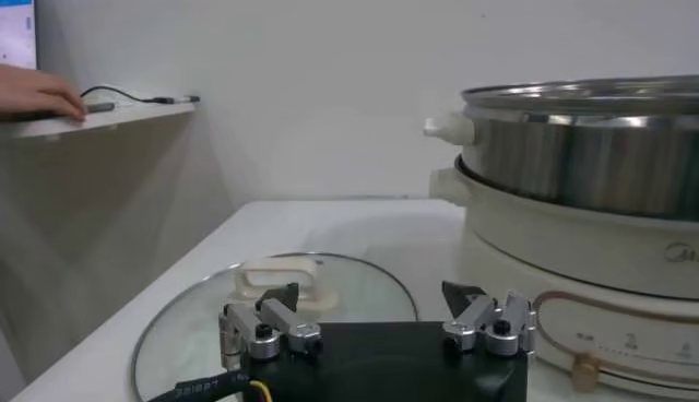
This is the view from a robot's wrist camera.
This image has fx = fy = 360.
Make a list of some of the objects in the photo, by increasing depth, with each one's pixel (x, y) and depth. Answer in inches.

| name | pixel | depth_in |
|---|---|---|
| stainless steel steamer pot | [629, 146] | 8.4 |
| white electric cooker | [573, 210] | 9.5 |
| glass pot lid | [181, 342] | 13.9 |
| white wall shelf | [123, 114] | 21.7 |

